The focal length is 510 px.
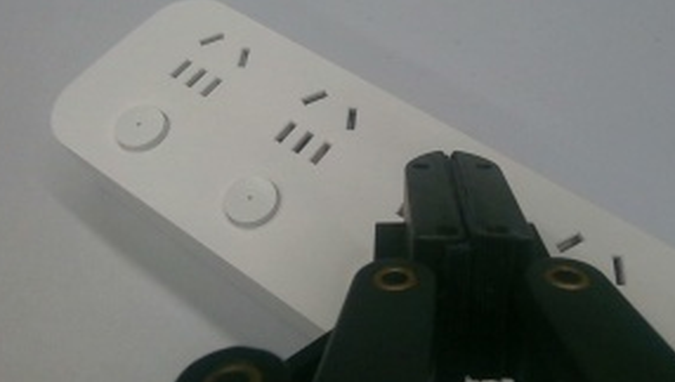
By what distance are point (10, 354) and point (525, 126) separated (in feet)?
0.59

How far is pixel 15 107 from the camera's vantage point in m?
0.20

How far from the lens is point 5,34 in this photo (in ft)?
0.71

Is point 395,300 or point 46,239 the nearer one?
point 395,300

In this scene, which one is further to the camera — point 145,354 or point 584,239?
point 145,354

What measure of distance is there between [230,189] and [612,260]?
0.10 metres

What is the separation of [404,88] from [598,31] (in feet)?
0.28

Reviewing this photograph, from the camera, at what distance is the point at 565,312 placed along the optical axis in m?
0.06

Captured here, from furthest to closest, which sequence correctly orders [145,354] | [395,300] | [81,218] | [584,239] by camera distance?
[81,218] > [145,354] > [584,239] > [395,300]

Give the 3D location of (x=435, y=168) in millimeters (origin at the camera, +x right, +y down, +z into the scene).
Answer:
(19, -4, 97)

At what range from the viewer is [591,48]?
194 millimetres

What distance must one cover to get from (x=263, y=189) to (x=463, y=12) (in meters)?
0.12

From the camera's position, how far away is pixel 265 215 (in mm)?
137

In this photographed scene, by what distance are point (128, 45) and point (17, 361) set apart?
9.9 centimetres

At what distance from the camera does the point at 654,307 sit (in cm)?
12.1

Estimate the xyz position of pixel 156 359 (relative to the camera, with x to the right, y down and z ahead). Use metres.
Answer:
(-0.052, 0.049, 0.157)

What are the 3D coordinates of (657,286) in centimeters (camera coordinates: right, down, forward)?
(8.1, 2.4, 12.3)

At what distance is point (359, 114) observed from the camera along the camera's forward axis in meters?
0.15

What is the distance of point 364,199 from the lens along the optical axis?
0.457ft

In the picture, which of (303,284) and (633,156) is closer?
(303,284)

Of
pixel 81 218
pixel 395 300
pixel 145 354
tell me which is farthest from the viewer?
pixel 81 218

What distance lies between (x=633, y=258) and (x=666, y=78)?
100 millimetres

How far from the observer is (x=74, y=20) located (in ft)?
0.71
